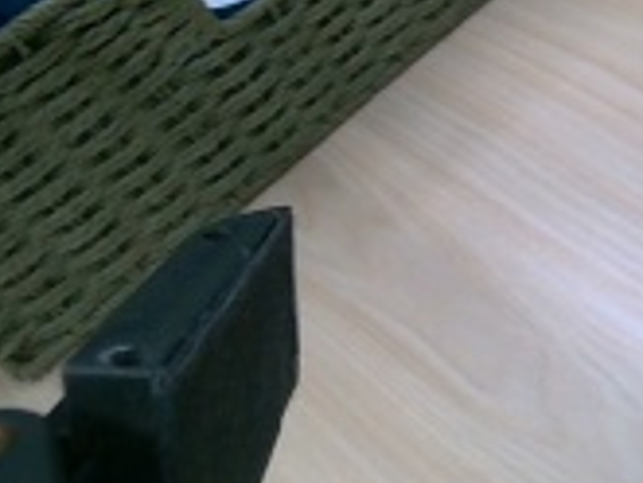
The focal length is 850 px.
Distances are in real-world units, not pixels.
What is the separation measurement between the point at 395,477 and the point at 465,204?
11.0 cm

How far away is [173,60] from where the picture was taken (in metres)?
0.332

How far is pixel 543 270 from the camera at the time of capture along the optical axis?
29.8 centimetres

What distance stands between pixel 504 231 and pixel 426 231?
3.2cm

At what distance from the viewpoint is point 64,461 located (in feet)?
0.232

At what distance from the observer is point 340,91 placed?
1.242 feet

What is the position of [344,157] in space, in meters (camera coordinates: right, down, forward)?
(0.012, -0.037, 0.376)

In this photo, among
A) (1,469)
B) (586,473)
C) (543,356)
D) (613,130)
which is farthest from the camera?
(613,130)

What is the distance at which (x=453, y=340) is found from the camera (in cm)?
29.8

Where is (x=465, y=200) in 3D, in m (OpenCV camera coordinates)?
(0.058, -0.016, 0.333)

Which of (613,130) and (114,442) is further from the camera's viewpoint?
(613,130)

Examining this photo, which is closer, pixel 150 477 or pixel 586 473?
pixel 150 477

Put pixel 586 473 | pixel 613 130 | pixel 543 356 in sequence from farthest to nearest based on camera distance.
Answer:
1. pixel 613 130
2. pixel 543 356
3. pixel 586 473

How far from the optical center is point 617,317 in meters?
0.275

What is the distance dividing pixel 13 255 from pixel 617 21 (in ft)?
0.862

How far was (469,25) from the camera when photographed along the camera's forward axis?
39.5 centimetres

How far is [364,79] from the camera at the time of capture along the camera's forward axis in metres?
0.382

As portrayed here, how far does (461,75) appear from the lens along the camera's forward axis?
1.238 ft

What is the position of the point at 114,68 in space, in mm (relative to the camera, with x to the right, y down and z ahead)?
(-72, -63, 323)

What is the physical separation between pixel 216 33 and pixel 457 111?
0.346ft

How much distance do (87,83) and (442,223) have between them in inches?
5.46

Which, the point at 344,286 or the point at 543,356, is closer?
the point at 543,356

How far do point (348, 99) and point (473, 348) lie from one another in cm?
14.1
